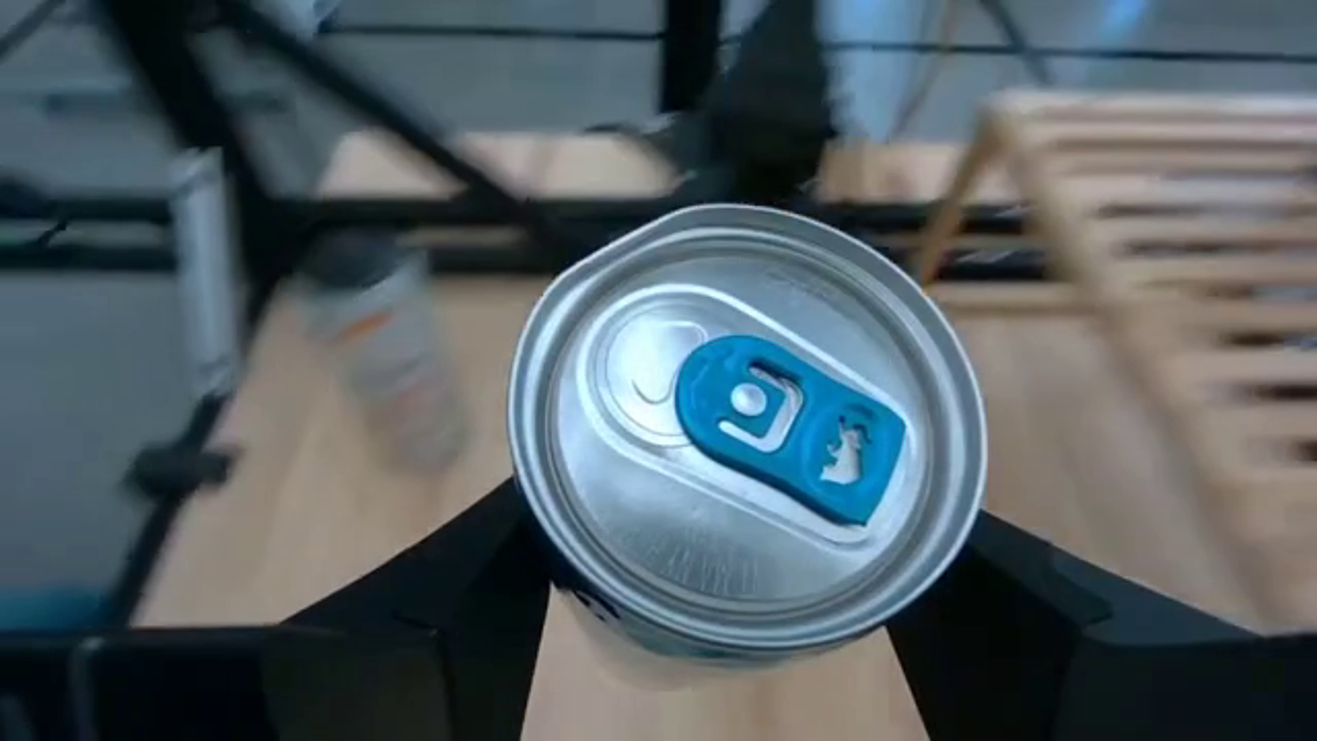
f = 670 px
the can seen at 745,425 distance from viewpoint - 7.5 centimetres
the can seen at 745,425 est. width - 5.4 centimetres
